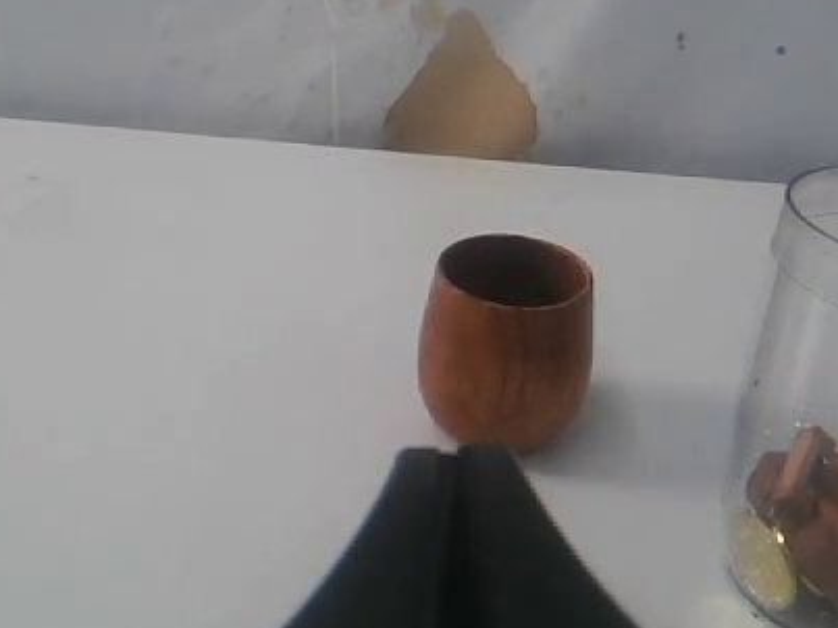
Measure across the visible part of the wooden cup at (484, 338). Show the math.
Actual size ≈ 6.9 cm
Edge pixels: (423, 332), (590, 350)
Size in pixels = √((590 - 423)² + (350 - 332)²) = 168 px
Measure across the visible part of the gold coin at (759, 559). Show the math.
Actual size ≈ 3.5 cm
Edge pixels: (742, 515), (779, 609)
Size in pixels = √((779 - 742)² + (609 - 515)²) = 101 px
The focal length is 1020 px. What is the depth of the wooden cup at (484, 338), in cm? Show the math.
Distance = focal length · actual size / size in pixels = 1020 · 6.9 / 168 = 41.9 cm
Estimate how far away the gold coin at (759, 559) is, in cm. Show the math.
Distance = focal length · actual size / size in pixels = 1020 · 3.5 / 101 = 35.3 cm
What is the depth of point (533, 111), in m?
0.760
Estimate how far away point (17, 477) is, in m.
0.397
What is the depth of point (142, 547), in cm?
36.9
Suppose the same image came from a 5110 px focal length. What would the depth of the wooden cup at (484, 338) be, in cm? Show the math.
Distance = focal length · actual size / size in pixels = 5110 · 6.9 / 168 = 209.9 cm
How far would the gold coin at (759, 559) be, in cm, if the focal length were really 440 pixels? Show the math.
Distance = focal length · actual size / size in pixels = 440 · 3.5 / 101 = 15.2 cm
